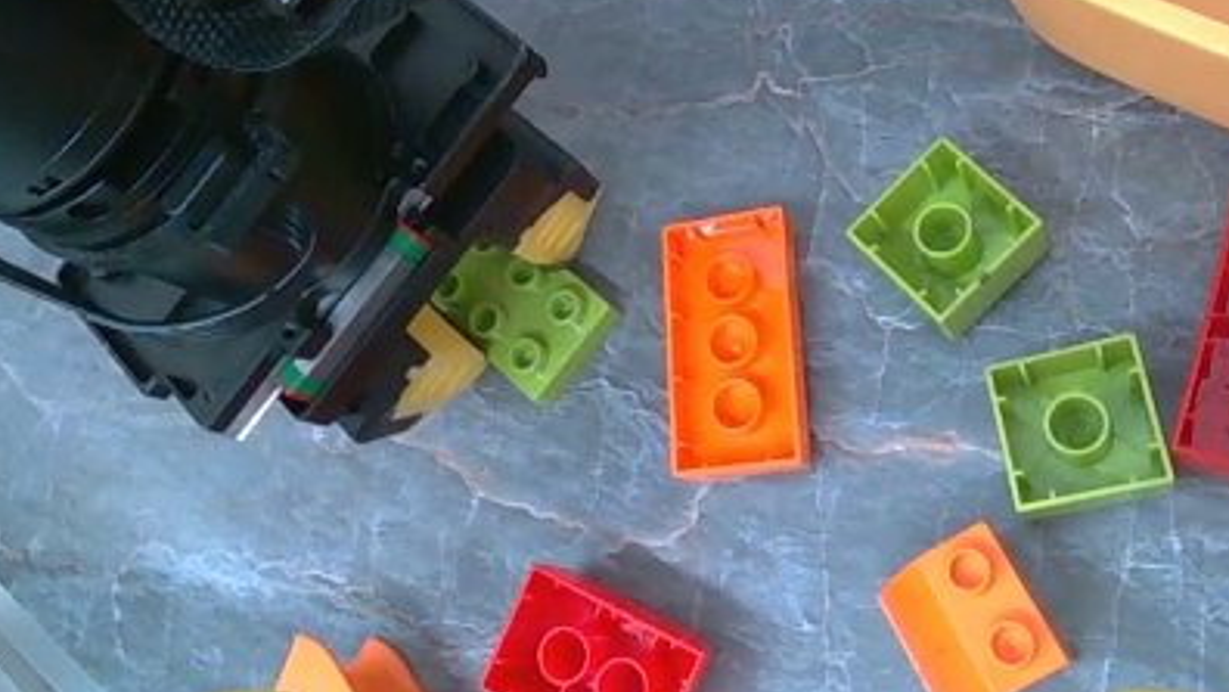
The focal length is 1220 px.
Q1. If this photo were flipped vertically, which side of the small orange brick seen at <976, 634> would the red two-stud brick seen at <591, 659> appear on, left or right?
A: right
B: left
A1. B

Q2. Which way does the green brick seen at <948, 231> travel if it's shoved outward, away from the photo's middle, right or left?
A: left
B: right
A2. B

Q3. If the photo is cropped starting at the lower edge, would the green brick seen at <948, 231> be removed before the small orange brick seen at <976, 634>?
A: yes
B: no
A3. B

Q4. Turn this picture upside down. Is the green brick seen at <948, 231> then on the left or right of the red two-stud brick seen at <591, 659>?
A: right
B: left
A4. B

